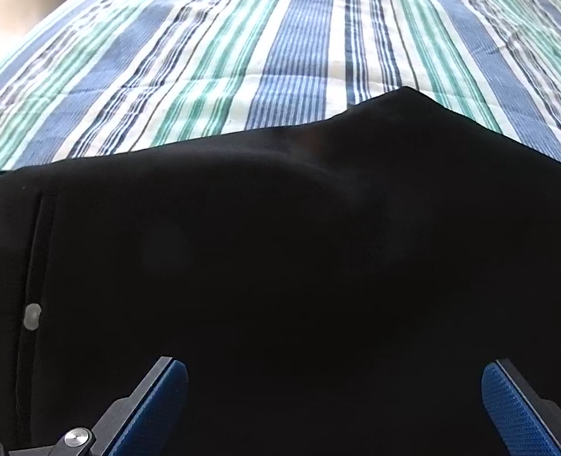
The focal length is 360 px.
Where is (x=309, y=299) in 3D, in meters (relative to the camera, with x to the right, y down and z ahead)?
(0.011, 0.029, 0.143)

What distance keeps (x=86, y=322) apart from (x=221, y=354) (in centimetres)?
5.9

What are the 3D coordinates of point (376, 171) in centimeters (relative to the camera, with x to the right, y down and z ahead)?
(4.7, -2.9, 17.4)

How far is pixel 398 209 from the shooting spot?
0.539 ft

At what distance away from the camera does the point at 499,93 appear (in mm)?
278

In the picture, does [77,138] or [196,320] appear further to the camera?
[77,138]

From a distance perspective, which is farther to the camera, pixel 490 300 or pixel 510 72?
pixel 510 72

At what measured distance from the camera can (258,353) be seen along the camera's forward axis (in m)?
0.133

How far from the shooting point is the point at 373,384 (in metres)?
0.130

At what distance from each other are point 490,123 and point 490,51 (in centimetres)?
17.5

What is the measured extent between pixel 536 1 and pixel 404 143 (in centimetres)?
79.0

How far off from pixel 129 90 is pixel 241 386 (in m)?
0.278

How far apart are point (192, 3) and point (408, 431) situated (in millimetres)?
507

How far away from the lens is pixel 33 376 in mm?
117

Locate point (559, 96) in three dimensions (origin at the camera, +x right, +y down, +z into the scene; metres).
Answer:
(0.301, -0.158, 0.293)

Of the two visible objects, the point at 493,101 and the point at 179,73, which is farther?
the point at 179,73

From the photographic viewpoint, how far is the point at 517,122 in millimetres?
250

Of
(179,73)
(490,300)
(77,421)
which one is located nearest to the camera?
(77,421)

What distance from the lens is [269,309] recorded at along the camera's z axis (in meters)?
0.139

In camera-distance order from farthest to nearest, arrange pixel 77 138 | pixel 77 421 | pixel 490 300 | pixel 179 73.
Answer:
1. pixel 179 73
2. pixel 77 138
3. pixel 490 300
4. pixel 77 421

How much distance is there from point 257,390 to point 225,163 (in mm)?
97

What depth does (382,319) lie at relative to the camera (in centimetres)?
14.2

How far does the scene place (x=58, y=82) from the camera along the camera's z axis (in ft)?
1.065
